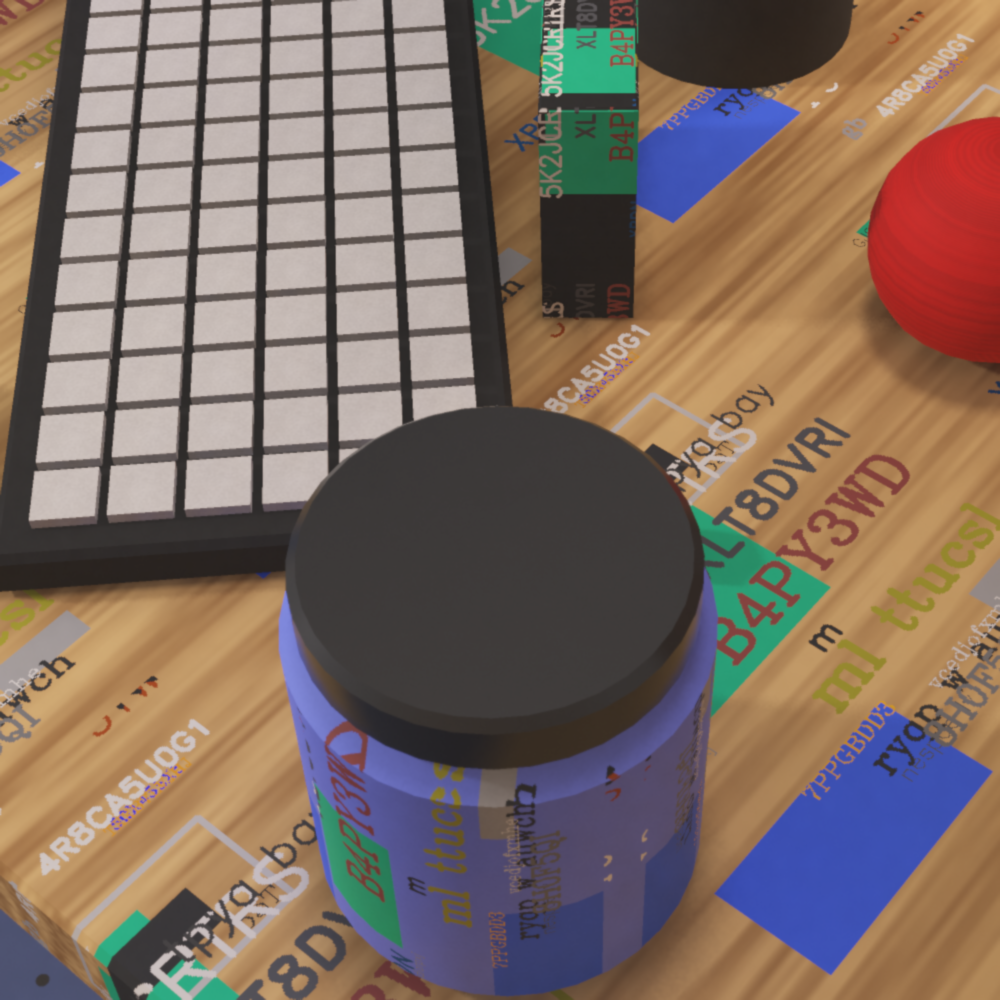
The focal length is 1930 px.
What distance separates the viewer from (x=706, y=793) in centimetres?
43.3

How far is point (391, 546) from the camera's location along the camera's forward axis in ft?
1.160

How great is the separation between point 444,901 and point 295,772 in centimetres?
8.1

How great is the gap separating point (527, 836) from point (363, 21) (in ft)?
1.079

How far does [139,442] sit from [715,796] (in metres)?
0.170

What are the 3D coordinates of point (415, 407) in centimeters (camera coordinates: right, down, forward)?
(-2.2, -2.4, 49.0)

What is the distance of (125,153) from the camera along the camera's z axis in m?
0.560

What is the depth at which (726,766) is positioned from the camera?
43.7 cm

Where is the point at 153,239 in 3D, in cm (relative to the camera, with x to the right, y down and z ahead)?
(-9.6, -7.2, 53.5)

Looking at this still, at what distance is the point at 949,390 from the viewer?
0.511 m

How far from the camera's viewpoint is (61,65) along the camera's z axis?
594 mm

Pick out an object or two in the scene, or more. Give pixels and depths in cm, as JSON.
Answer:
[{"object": "box", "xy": [588, 157], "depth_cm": 48.9}]

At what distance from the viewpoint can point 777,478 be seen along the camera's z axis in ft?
1.617

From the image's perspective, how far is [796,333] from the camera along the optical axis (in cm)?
52.7

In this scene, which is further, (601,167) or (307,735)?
(601,167)

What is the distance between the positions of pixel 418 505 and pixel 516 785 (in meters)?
0.056

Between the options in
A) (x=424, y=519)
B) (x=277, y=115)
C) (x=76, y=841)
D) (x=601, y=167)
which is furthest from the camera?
(x=277, y=115)

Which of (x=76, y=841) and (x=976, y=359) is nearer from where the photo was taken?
(x=76, y=841)
